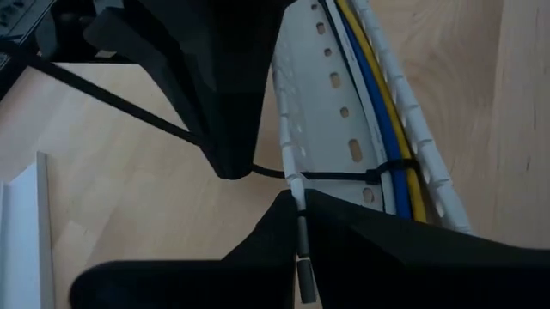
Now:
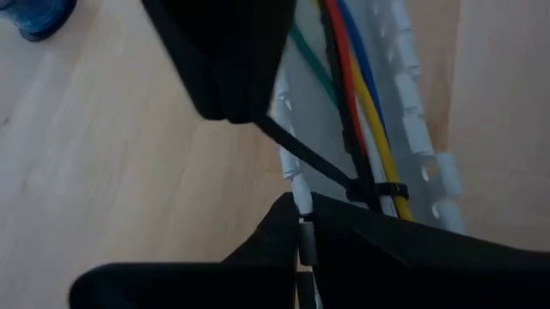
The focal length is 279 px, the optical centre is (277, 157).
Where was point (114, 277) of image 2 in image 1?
on the gripper
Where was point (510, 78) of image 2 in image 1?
out of view
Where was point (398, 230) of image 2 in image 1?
on the gripper
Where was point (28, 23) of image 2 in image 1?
out of view
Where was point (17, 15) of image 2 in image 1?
out of view
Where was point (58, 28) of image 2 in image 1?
out of view
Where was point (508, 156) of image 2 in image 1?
out of view
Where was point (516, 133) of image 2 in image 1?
out of view
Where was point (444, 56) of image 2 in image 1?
out of view
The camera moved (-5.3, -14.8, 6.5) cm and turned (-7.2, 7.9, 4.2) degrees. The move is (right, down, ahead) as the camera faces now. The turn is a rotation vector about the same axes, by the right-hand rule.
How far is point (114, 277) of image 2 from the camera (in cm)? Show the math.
Match in image 1: it moves with the camera, so can't triangulate
Estimated depth ≈ 3.3 cm
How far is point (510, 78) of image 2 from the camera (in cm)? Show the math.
Match in image 1: out of view, so can't triangulate
Estimated depth ≈ 11.9 cm
